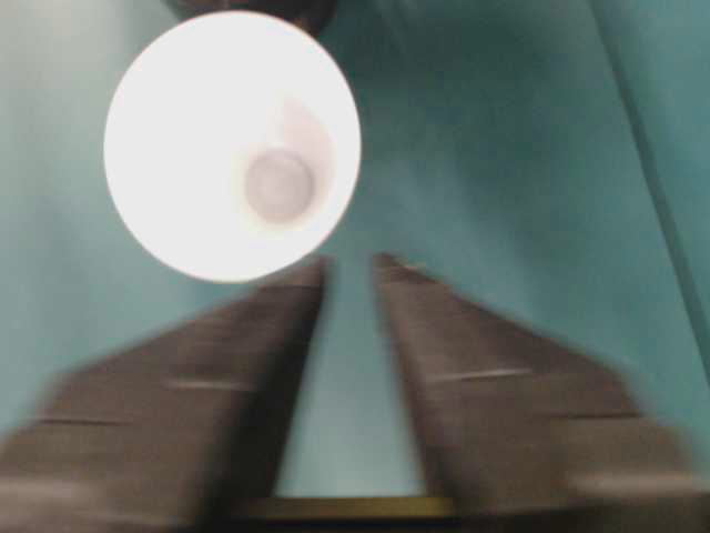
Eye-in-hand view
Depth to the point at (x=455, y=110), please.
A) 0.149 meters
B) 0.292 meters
B
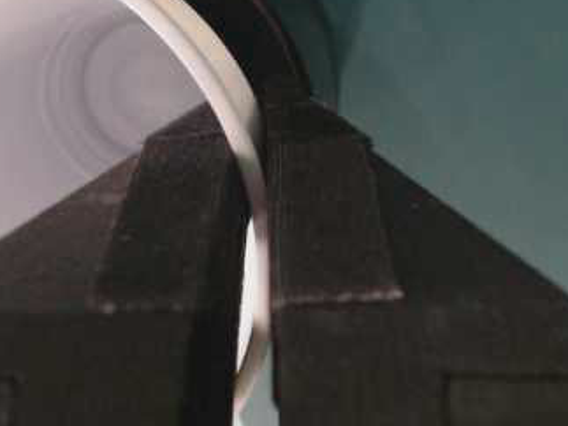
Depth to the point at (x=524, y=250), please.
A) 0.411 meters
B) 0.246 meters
B
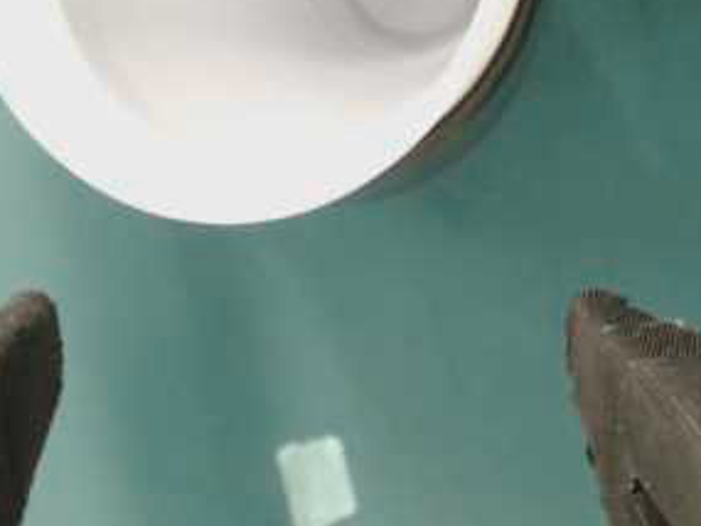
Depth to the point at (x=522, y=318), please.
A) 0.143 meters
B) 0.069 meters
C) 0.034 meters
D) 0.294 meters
D
